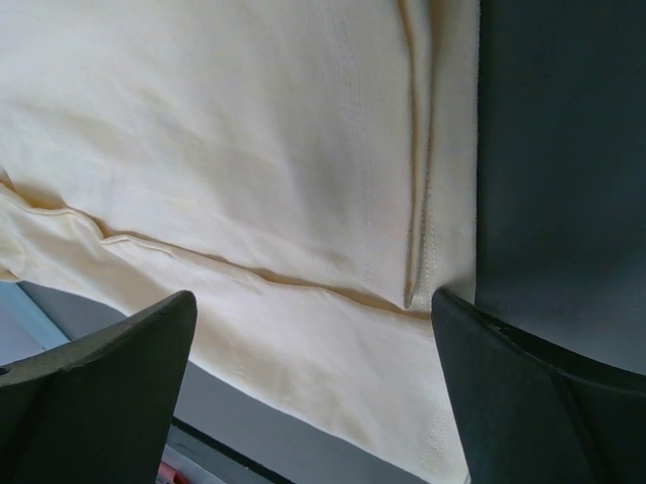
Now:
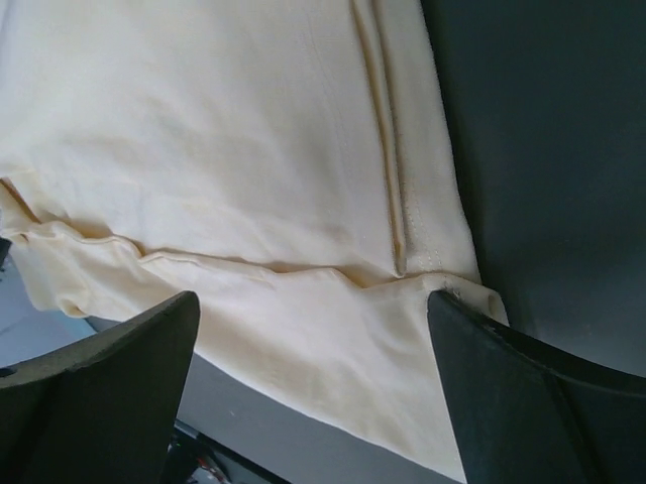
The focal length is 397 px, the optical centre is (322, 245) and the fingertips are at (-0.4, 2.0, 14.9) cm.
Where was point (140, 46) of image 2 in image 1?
[144, 39]
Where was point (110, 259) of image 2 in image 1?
[61, 232]
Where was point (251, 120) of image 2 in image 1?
[266, 143]
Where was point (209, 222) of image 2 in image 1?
[192, 220]
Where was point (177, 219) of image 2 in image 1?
[153, 208]
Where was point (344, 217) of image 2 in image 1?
[351, 250]
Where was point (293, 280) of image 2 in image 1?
[283, 291]
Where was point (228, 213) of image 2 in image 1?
[219, 217]
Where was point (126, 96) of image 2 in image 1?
[115, 81]
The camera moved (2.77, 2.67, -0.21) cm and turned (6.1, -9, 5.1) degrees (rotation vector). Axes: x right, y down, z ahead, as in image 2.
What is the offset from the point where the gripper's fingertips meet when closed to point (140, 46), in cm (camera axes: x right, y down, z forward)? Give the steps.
Same point in image 1: (144, 39)
Lens distortion: small
Corrected for the turn = (144, 39) rotated by (-6.1, 9, -5.1) degrees = (207, 112)
Shift in x = 207 - 140 = 67 px
Pixels from centre = 207 - 322 = -115 px
Depth = (focal length · move right - pixels from centre · move ahead) / shift = (397 · 2.77 - (-115) · (-0.21)) / 67 = (1099.69 - 24.15) / 67 = 1075.54 / 67 = 16.1 cm
Right of the camera ≈ -7.5 cm
Down from the camera ≈ -8.2 cm
From the fingertips = (right, down, depth) - fingertips = (-7.5, -8.2, 16.1) - (-0.4, 2.0, 14.9) = (-7.1, -10.2, 1.2) cm
Between the fingers? no
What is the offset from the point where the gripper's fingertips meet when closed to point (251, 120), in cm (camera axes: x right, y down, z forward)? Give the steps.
Same point in image 1: (266, 143)
Lens distortion: small
Corrected for the turn = (266, 143) rotated by (-6.1, 9, -5.1) degrees = (323, 190)
Shift in x = 323 - 251 = 72 px
Pixels from centre = 323 - 322 = 1 px
Depth = (focal length · move right - pixels from centre · move ahead) / shift = (397 · 2.77 - 1 · (-0.21)) / 72 = (1099.69 - (-0.21)) / 72 = 1099.9 / 72 = 15.3 cm
Right of the camera = (x - centre x) · depth / focal length = (251 - 322) · 15.3 / 397 = -2.7 cm
Down from the camera = (y - centre y) · depth / focal length = (120 - 245) · 15.3 / 397 = -4.8 cm
From the fingertips = (right, down, depth) - fingertips = (-2.7, -4.8, 15.3) - (-0.4, 2.0, 14.9) = (-2.3, -6.8, 0.4) cm
Between the fingers? no
